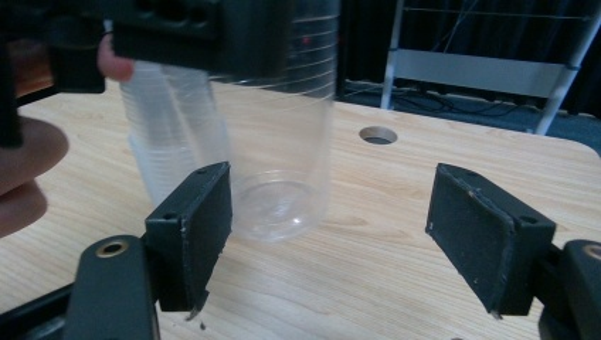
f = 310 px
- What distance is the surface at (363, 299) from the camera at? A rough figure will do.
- 22cm
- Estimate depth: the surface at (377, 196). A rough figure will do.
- 31cm
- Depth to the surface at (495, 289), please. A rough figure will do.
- 7cm
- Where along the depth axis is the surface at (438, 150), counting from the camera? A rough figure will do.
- 38cm
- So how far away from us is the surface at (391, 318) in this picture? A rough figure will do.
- 21cm
